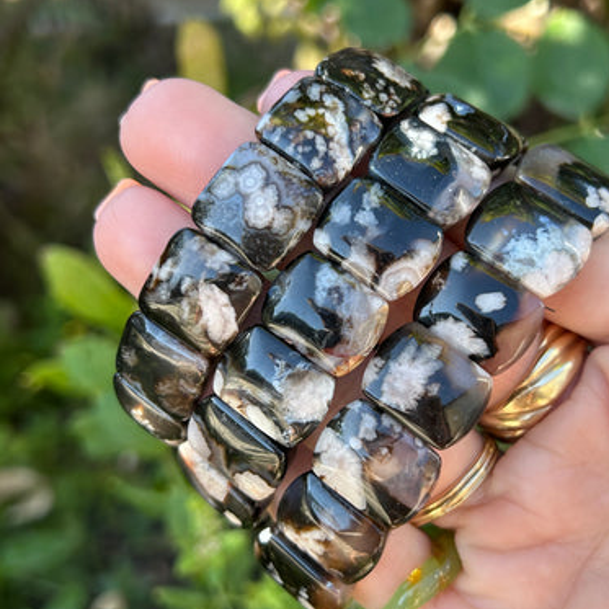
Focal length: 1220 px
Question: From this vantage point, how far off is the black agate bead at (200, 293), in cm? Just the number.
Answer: 17.1

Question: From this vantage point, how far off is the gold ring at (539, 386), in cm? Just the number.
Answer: 18.5

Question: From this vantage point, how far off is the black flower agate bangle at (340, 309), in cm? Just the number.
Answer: 16.9

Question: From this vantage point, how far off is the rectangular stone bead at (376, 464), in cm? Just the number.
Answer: 17.1

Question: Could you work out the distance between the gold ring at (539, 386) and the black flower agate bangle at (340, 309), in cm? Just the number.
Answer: 3.6

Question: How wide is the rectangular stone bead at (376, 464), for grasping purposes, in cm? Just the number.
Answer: 1.7

